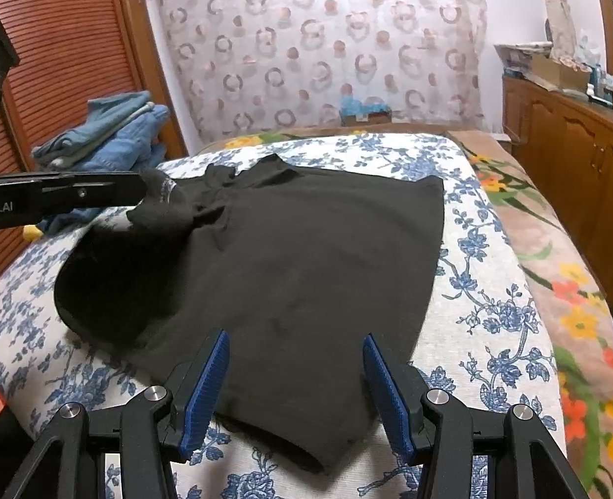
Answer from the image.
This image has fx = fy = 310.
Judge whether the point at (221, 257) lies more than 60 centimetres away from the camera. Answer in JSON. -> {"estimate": false}
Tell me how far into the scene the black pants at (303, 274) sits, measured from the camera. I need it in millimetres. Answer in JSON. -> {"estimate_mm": 196}
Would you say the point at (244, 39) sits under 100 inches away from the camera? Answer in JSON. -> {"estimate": true}
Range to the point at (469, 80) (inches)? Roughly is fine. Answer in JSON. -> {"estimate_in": 63}
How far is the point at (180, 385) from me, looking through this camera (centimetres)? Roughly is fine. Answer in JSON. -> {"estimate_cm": 8}
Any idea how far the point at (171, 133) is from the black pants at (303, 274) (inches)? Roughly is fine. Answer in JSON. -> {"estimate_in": 93}
